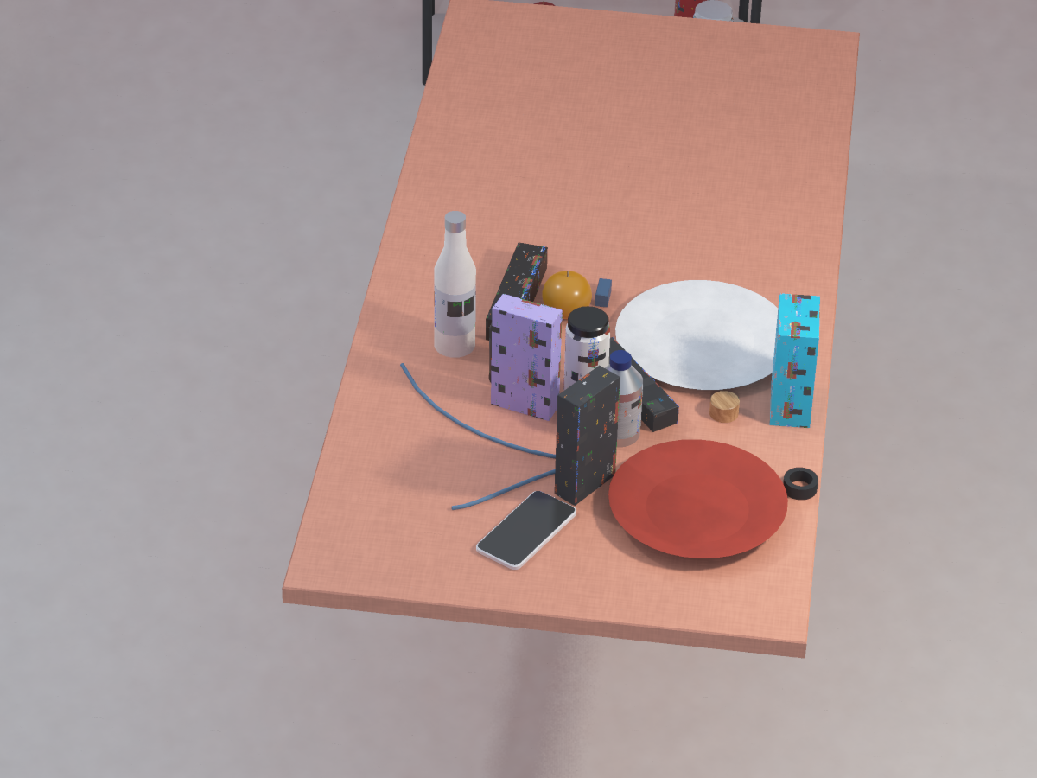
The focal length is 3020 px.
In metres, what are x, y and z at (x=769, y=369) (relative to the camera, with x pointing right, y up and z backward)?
(0.363, 0.028, -4.360)

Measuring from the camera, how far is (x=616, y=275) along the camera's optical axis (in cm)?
454.9

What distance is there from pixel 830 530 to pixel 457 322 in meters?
1.039

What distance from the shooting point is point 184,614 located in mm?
4929

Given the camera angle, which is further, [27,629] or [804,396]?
[27,629]

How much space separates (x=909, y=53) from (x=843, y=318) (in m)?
0.920

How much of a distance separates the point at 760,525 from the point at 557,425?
1.012 feet

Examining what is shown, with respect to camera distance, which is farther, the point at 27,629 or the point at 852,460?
the point at 852,460

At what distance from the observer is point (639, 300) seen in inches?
176.40

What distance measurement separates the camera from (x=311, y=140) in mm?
5977

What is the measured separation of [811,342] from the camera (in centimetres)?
418.3

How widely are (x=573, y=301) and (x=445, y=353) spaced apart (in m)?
0.204

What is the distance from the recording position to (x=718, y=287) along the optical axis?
4.509 meters

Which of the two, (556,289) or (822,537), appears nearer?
(556,289)

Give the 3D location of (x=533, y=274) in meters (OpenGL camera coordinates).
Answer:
(0.022, 0.170, -4.480)

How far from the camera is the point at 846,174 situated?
4.763 metres

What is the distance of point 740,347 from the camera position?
4414 millimetres
